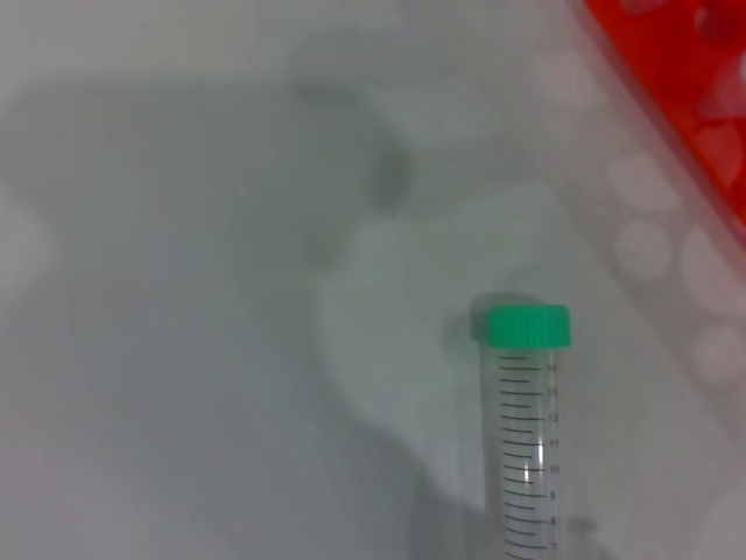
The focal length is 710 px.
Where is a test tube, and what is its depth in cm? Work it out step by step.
Pixel: (529, 335)
Edges: (484, 431), (558, 433)
Span in pixels = sqrt((558 - 484)**2 + (433 - 431)**2) = 74 px
Actual span ~ 2.1 cm
Distance from the camera = focal length * actual span / span in pixels = 710 * 2.1 / 74 = 20.1 cm
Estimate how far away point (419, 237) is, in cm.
19.8
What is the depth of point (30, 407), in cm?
18.1
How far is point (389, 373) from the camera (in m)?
0.194
